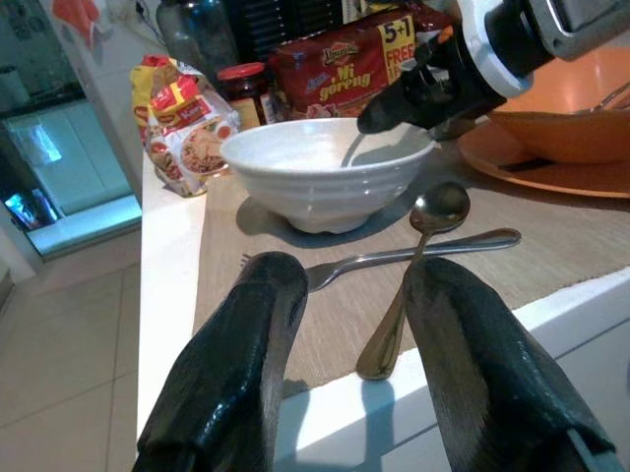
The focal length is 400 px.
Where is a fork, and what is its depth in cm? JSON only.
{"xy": [320, 274], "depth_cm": 27.2}
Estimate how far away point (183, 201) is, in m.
0.458
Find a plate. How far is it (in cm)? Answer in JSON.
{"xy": [490, 152], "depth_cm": 36.3}
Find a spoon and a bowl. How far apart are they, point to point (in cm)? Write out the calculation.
Spoon: at (440, 210), depth ≈ 30.7 cm
Bowl: at (320, 174), depth ≈ 25.0 cm
Difference across the image ≈ 9.5 cm
Depth difference = 30.7 - 25.0 = 5.7 cm
Distance = √(difference across the image² + depth difference²) = √(9.5² + 5.7²) = 11.1 cm
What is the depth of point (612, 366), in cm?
28.5
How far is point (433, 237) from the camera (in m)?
0.289
